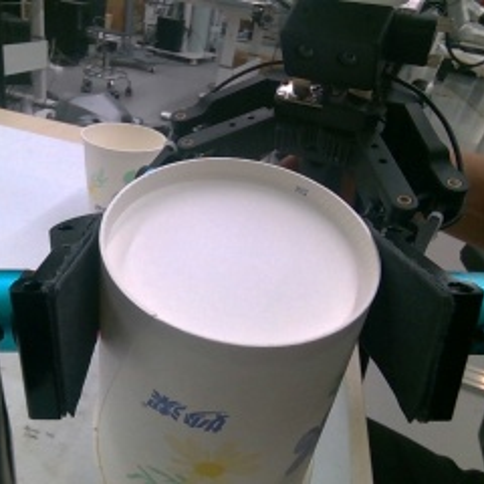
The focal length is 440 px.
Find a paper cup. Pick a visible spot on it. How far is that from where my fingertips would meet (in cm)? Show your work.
Where the fingertips would meet: pixel (222, 270), depth: about 11.4 cm
Paper cup: pixel (240, 257), depth: about 8.3 cm
Ahead = object depth - fingertip depth = 8.3 - 11.4 = -3.1 cm
Right of the fingertips: about 0.1 cm
Down from the fingertips: about -0.5 cm
Distance = sqrt(ahead^2 + right^2 + down^2) = sqrt((-3.1)^2 + 0.1^2 + (-0.5)^2) = 3.1 cm
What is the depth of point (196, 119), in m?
0.203
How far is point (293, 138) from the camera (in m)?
0.200
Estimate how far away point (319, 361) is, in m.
0.071
